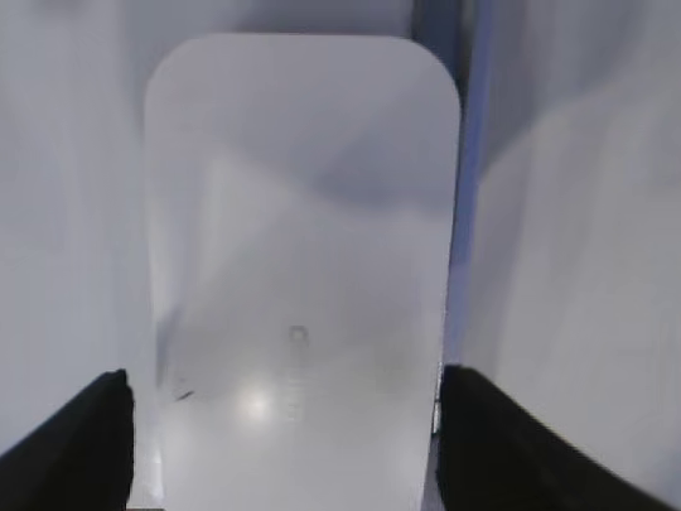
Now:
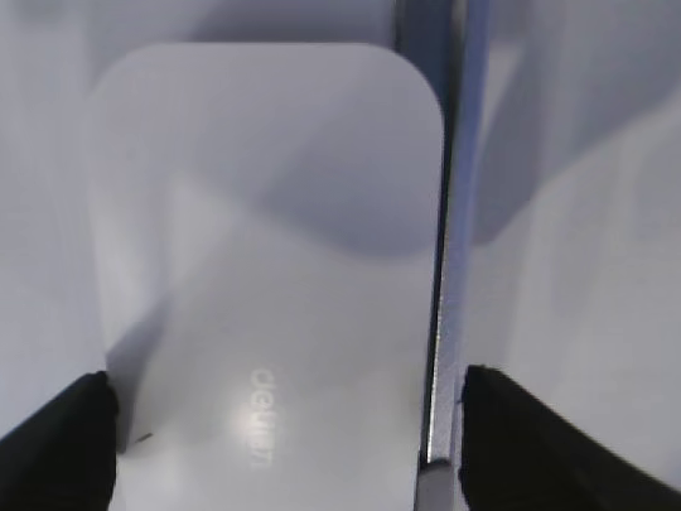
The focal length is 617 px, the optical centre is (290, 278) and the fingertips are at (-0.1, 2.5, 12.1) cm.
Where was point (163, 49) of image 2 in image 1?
[216, 38]
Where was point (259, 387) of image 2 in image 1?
[293, 343]
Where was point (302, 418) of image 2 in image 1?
[330, 373]
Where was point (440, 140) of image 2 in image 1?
[457, 118]
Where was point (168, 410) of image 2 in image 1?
[207, 369]
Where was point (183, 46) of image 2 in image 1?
[234, 35]
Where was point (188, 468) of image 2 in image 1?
[223, 425]
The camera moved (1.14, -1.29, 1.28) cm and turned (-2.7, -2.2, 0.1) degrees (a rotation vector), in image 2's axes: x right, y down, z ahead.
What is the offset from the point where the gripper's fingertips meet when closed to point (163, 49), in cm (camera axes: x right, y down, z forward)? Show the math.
Same point in image 1: (216, 38)
Lens distortion: small
Without the rotation = (216, 38) rotated by (2.7, 2.2, -0.1) degrees = (238, 5)
Disparity in x = 238 − 163 = 75 px
Pixels from centre = 238 − 290 = -52 px
Depth = (focal length × move right − pixels from centre × move ahead) ÷ disparity = (617 × 1.14 − (-52) × 1.28) ÷ 75 = (703.38 − (-66.56)) ÷ 75 = 769.94 ÷ 75 = 10.3 cm
Right of the camera = (x − centre x) × depth ÷ focal length = (163 − 290) × 10.3 ÷ 617 = -2.1 cm
Down from the camera = (y − centre y) × depth ÷ focal length = (49 − 278) × 10.3 ÷ 617 = -3.8 cm
Offset = (right, down, depth) − fingertips = (-2.1, -3.8, 10.3) − (-0.1, 2.5, 12.1) = (-2.0, -6.3, -1.8) cm
Between the fingers? no
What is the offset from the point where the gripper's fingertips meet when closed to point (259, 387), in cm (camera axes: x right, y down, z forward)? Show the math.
Same point in image 1: (293, 343)
Lens distortion: small
Without the rotation = (293, 343) rotated by (2.7, 2.2, -0.1) degrees = (317, 314)
Disparity in y = 314 − 387 = -73 px
Pixels from centre = 314 − 278 = 36 px
Depth = (focal length × move down − pixels from centre × move ahead) ÷ disparity = (617 × (-1.29) − 36 × 1.28) ÷ (-73) = (-795.93 − 46.08) ÷ (-73) = -842.01 ÷ (-73) = 11.5 cm
Right of the camera = (x − centre x) × depth ÷ focal length = (259 − 290) × 11.5 ÷ 617 = -0.6 cm
Down from the camera = (y − centre y) × depth ÷ focal length = (387 − 278) × 11.5 ÷ 617 = 2.0 cm
Offset = (right, down, depth) − fingertips = (-0.6, 2.0, 11.5) − (-0.1, 2.5, 12.1) = (-0.5, -0.5, -0.6) cm
Between the fingers? yes
